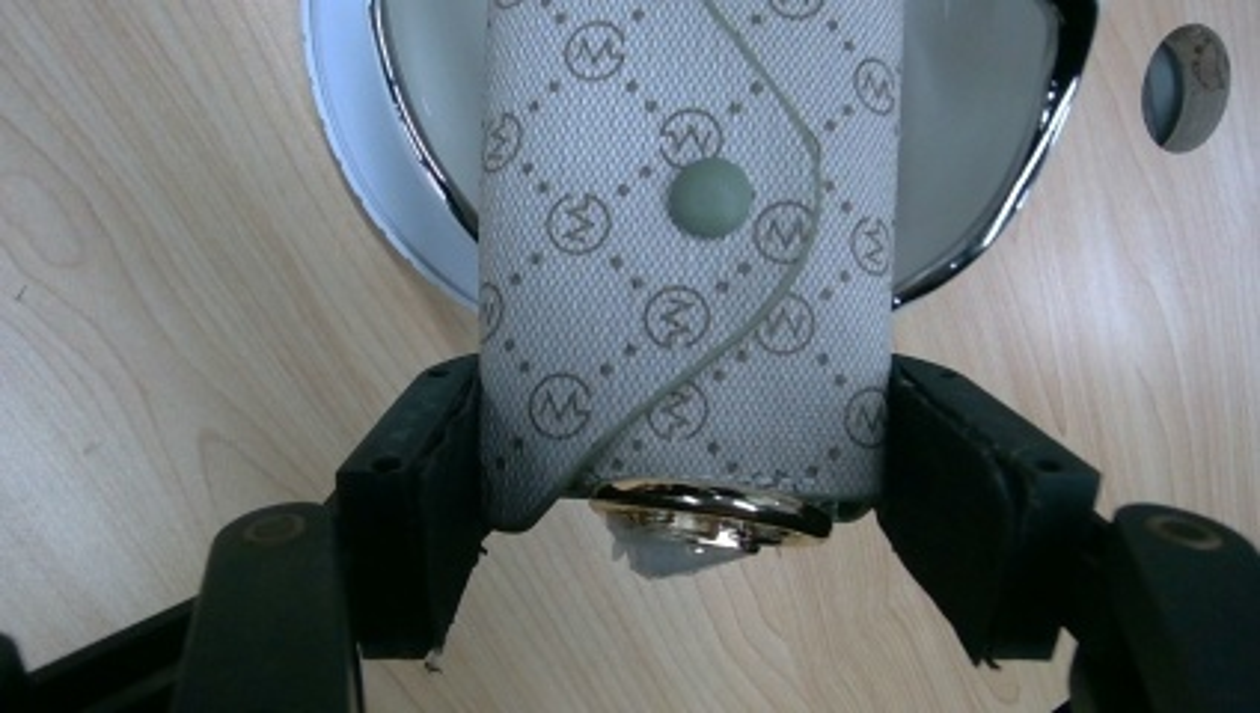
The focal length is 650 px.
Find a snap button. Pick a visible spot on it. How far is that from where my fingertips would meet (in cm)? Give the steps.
Where the fingertips would meet: at (680, 393), depth ≈ 11.2 cm
Snap button: at (708, 197), depth ≈ 8.0 cm
Ahead = object depth - fingertip depth = 8.0 - 11.2 = -3.2 cm
Right of the fingertips ≈ 0.1 cm
Down from the fingertips ≈ -2.6 cm
Total distance = √(ahead² + right² + down²) = √((-3.2)² + 0.1² + (-2.6)²) = 4.1 cm
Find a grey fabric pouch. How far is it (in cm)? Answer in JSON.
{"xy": [684, 268], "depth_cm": 8.2}
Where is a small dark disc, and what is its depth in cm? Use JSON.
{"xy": [1184, 87], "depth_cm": 27.1}
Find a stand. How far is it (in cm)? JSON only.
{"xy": [387, 191], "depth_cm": 16.9}
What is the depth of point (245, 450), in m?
0.182
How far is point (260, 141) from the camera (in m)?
0.170
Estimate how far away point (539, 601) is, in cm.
21.8
